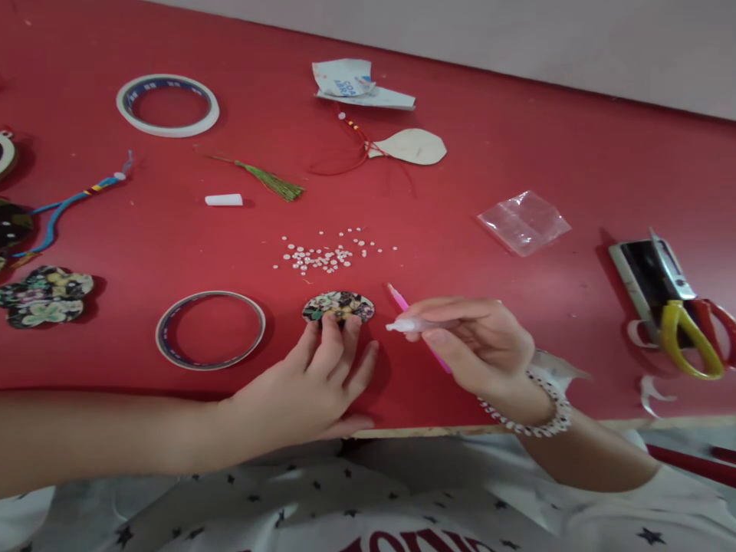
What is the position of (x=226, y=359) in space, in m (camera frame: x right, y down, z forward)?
(-0.121, 0.095, 0.189)

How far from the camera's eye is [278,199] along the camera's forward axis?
233mm

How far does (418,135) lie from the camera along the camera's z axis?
0.990ft

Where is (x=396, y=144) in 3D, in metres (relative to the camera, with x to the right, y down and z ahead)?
(0.031, -0.202, 0.289)

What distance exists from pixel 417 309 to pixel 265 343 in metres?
0.14

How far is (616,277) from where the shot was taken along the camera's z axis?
0.35 m

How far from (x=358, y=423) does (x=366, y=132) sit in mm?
386

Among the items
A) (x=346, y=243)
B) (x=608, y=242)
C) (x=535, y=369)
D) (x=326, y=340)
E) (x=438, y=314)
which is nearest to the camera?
(x=438, y=314)

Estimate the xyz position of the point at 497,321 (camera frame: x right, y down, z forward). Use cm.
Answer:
(7.9, 3.8, 16.7)

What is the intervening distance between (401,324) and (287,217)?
0.17 metres

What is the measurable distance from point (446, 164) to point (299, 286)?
10.33 inches

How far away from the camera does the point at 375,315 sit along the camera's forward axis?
0.24 metres

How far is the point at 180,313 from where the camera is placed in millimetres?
184

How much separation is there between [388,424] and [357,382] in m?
0.08

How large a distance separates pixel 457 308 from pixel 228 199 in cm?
22.9

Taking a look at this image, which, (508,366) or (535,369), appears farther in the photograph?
(535,369)

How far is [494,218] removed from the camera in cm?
31.2

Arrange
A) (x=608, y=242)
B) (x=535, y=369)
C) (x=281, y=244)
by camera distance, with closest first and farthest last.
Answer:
(x=281, y=244) < (x=535, y=369) < (x=608, y=242)

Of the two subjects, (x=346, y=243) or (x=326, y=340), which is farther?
(x=346, y=243)

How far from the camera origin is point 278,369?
15.7 cm

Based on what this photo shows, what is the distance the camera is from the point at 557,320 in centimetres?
31.0

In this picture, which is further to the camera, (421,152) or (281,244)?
(421,152)

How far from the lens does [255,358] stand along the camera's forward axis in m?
0.20
